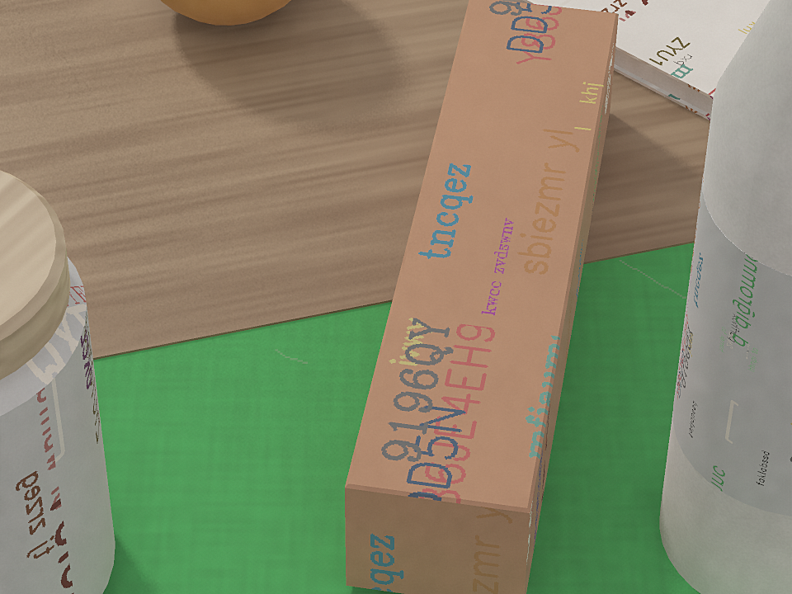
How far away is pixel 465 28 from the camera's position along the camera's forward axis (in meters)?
0.69

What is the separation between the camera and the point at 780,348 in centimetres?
51.6

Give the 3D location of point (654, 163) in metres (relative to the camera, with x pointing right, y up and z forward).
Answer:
(0.078, 0.040, 0.702)

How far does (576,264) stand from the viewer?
626mm

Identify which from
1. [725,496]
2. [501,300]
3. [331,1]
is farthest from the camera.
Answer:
[331,1]

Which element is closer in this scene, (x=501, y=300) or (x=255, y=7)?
(x=501, y=300)

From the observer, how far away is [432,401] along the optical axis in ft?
1.90

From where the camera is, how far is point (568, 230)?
623 millimetres

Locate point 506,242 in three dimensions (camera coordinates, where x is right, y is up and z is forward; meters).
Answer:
(0.029, 0.015, 0.620)

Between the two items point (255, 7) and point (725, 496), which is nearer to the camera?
point (725, 496)

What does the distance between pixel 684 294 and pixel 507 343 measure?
8.9 cm

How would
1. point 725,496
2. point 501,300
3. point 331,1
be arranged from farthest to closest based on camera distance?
point 331,1, point 501,300, point 725,496

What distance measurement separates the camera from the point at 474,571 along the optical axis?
0.57m

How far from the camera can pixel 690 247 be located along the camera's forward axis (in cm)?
67.6

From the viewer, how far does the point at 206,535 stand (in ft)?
1.96

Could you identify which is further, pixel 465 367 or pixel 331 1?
pixel 331 1

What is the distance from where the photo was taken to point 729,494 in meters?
0.56

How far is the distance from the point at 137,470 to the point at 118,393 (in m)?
0.03

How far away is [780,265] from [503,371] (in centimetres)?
10.4

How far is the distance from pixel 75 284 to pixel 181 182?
0.545ft

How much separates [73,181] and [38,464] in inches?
7.38

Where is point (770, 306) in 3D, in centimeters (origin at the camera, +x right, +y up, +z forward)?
(8.2, -0.2, 51.0)

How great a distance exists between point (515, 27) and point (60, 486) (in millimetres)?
225
